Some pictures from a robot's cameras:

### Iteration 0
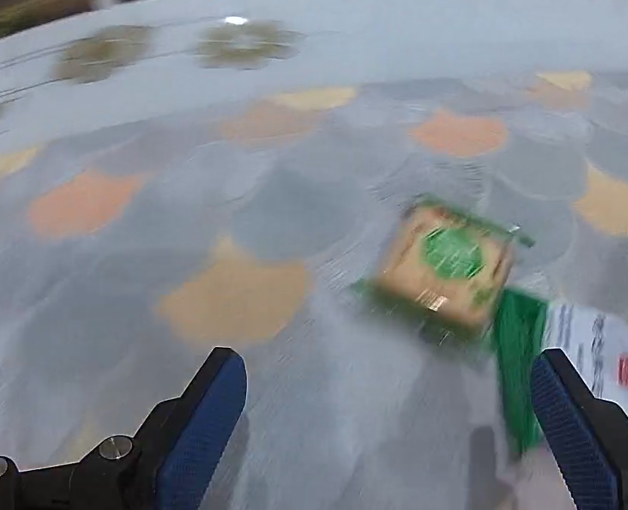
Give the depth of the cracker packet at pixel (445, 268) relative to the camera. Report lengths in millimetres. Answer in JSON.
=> {"estimate_mm": 156}
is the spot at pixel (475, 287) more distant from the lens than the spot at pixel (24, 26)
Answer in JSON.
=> {"estimate": false}
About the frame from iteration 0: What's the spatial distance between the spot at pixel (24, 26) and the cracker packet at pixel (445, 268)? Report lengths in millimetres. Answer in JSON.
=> {"estimate_mm": 1658}
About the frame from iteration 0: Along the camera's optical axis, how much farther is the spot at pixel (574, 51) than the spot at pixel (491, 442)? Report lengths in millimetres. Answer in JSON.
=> {"estimate_mm": 172}

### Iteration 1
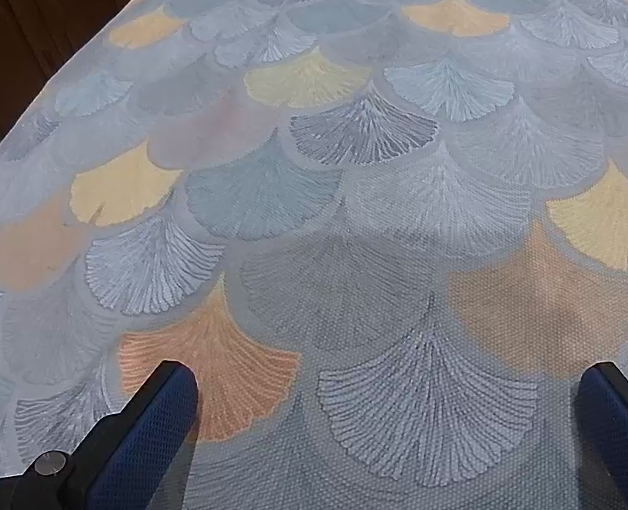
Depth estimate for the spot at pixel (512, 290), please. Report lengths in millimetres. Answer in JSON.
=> {"estimate_mm": 120}
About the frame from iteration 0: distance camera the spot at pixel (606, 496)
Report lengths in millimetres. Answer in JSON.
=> {"estimate_mm": 61}
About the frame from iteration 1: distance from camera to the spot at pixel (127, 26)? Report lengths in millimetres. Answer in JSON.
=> {"estimate_mm": 266}
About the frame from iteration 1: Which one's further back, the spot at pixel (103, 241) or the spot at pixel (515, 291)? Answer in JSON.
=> {"estimate": "spot at pixel (103, 241)"}
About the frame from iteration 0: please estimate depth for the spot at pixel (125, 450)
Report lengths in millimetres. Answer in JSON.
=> {"estimate_mm": 77}
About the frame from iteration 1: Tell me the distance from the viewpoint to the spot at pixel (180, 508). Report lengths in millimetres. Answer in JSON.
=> {"estimate_mm": 102}
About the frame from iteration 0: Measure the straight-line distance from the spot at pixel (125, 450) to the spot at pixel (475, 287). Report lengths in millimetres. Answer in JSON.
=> {"estimate_mm": 122}
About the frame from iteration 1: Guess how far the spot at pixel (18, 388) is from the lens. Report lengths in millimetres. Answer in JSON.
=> {"estimate_mm": 129}
